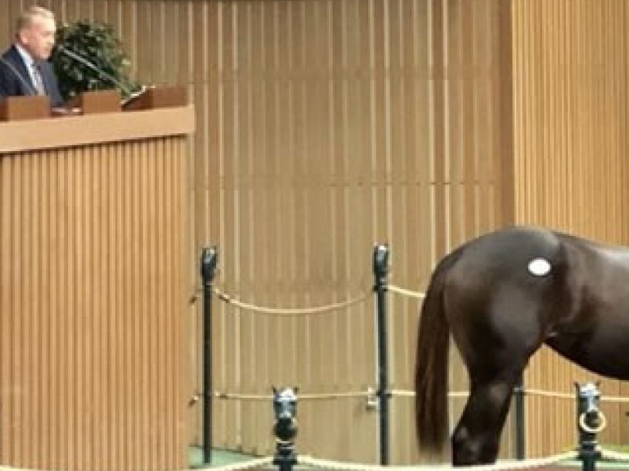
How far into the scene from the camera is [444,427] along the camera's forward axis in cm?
1006

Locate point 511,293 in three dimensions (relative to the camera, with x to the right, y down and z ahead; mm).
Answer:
(800, 236, 9845)

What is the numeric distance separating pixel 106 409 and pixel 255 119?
11.9 feet

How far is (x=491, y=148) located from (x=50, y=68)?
3.37 m

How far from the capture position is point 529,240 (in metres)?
9.91

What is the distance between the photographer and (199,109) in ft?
44.8

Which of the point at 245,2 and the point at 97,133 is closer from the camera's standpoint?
the point at 97,133

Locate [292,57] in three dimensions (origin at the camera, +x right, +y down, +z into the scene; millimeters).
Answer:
(-126, -1002, 13612)

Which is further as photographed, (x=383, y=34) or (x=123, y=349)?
(x=383, y=34)

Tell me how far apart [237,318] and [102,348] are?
3447mm

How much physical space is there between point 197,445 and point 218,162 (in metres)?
1.59

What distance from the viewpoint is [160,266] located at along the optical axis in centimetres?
1083

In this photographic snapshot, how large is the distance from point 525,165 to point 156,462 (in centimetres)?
374

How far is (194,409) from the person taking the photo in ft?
44.6

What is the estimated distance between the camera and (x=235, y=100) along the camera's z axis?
1364 cm

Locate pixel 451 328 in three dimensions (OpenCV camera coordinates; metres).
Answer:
(0.57, 0.38, 9.99)

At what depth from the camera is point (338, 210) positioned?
44.8ft

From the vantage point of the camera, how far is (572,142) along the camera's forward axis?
14.3 m

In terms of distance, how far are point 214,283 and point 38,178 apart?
3.80 metres

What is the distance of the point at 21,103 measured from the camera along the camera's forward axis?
385 inches

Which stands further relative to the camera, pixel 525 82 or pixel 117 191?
pixel 525 82
